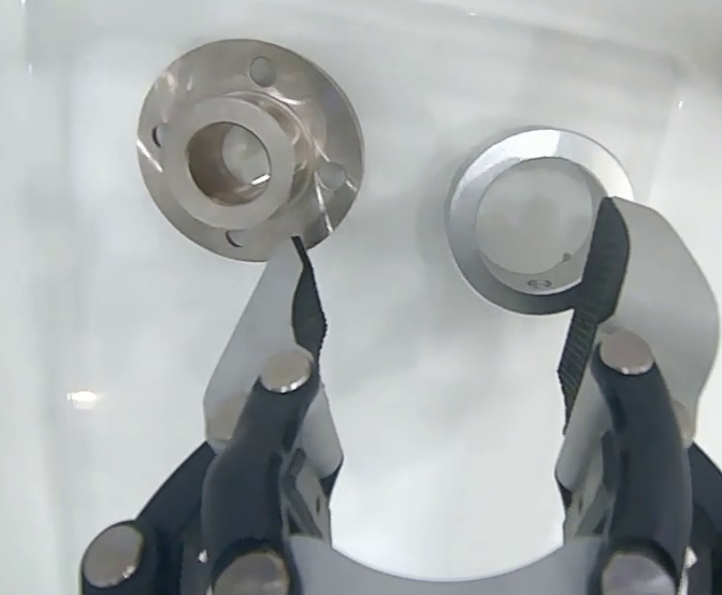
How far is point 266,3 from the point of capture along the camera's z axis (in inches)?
5.19

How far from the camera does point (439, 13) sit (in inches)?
4.99

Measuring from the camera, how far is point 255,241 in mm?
150

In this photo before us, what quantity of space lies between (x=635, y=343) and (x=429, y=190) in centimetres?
8.2

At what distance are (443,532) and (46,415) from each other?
136 mm

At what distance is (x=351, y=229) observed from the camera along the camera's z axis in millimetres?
153

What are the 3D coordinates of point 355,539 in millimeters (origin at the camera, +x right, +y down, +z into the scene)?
(-1, 86, 199)

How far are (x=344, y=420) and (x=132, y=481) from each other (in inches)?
2.90

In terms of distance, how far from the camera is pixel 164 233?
0.527 feet

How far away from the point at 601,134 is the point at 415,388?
98mm

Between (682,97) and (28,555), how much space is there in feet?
0.87

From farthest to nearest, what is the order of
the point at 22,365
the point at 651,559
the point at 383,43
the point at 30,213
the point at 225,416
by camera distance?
1. the point at 22,365
2. the point at 30,213
3. the point at 383,43
4. the point at 225,416
5. the point at 651,559

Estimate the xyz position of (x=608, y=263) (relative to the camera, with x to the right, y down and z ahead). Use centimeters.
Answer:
(4.9, -0.5, 9.7)

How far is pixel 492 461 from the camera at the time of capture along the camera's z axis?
180 mm

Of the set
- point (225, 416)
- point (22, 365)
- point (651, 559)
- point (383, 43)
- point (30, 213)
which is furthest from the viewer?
point (22, 365)

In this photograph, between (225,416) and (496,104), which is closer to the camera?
(225,416)

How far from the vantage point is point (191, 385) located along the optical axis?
18.0 centimetres

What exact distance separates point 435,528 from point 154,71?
172mm

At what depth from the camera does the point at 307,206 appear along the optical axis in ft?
0.47

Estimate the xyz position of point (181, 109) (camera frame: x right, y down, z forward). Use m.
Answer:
(-0.047, -0.047, 0.137)

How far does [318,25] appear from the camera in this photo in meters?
0.13

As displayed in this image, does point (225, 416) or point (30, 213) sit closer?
point (225, 416)

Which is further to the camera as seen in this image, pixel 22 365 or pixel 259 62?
pixel 22 365
